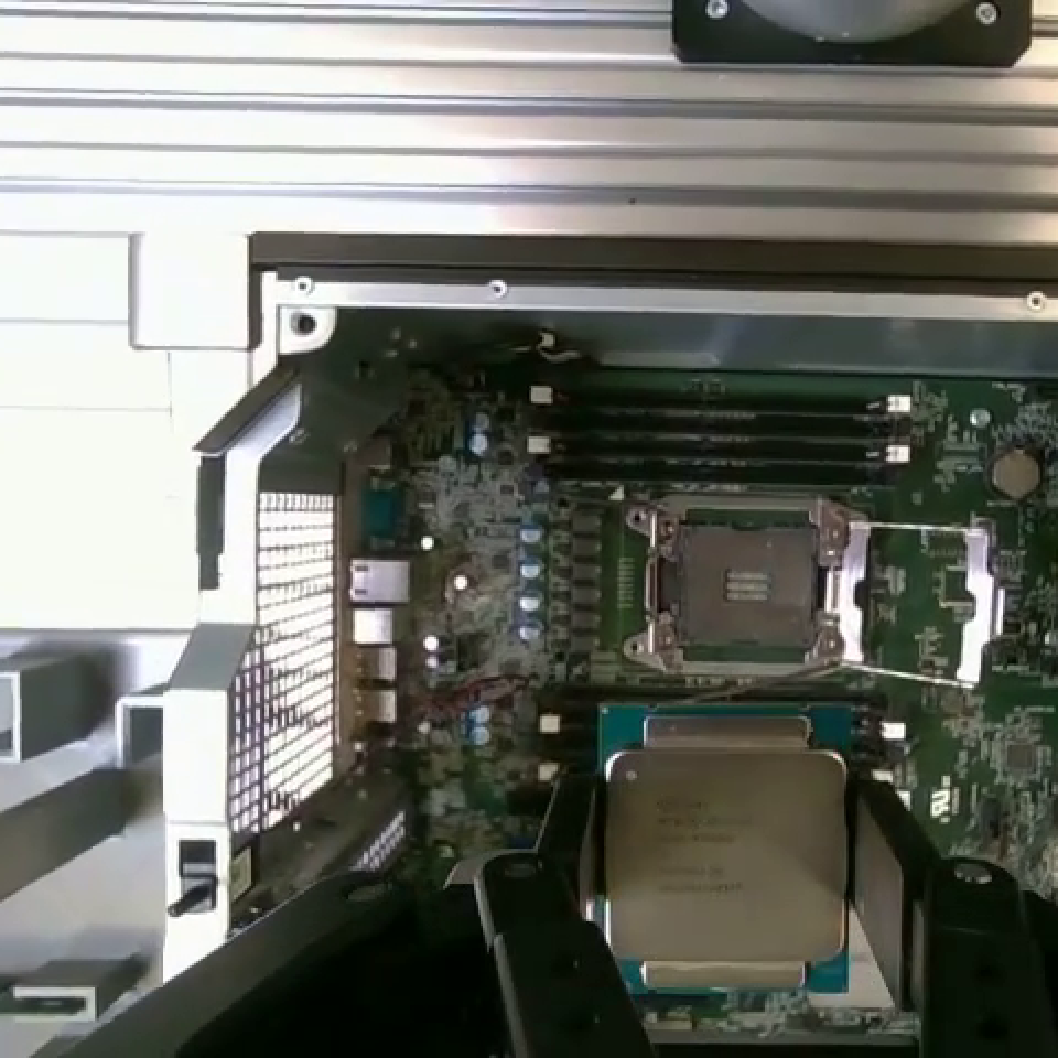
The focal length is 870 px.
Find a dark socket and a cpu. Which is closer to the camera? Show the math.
Dark socket: at (743, 587), depth ≈ 37.1 cm
Cpu: at (721, 849), depth ≈ 15.4 cm
Comparison: 15.4 < 37.1
Answer: cpu
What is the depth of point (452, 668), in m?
0.373
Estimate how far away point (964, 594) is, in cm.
37.4
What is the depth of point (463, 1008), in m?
0.103
